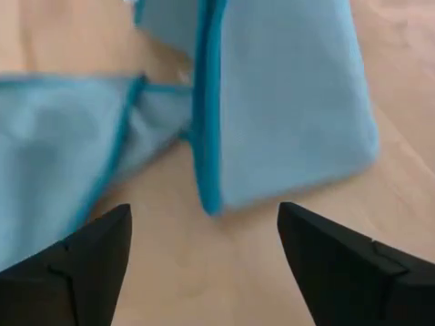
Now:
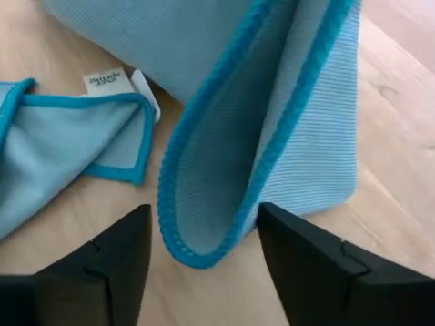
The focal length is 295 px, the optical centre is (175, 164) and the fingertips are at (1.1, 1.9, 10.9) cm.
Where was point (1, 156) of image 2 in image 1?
[126, 125]
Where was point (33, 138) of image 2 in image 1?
[145, 113]
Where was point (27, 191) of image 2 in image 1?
[143, 147]
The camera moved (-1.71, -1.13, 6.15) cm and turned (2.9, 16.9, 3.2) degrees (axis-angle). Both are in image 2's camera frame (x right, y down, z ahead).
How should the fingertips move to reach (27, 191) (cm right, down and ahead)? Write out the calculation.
In image 1: (143, 147)
Lens distortion: small
With the camera's turn undone = (143, 147) rotated by (-2.9, -16.9, -3.2) degrees = (49, 166)
Parallax in y = 166 − 191 = -25 px
Pixels from centre = 166 − 164 = 2 px
Depth = (focal length × move down − pixels from centre × move ahead) / parallax = (295 × (-1.13) − 2 × 6.15) / (-25) = (-333.35 − 12.3) / (-25) = -345.65 / (-25) = 13.8 cm
Right of the camera = (x − centre x) × depth / focal length = (27 − 175) × 13.8 / 295 = -6.9 cm
Down from the camera = (y − centre y) × depth / focal length = (191 − 164) × 13.8 / 295 = 1.3 cm
From the fingertips = (right, down, depth) − fingertips = (-6.9, 1.3, 13.8) − (1.1, 1.9, 10.9) = (-8.0, -0.6, 2.9) cm
Between the fingers? no
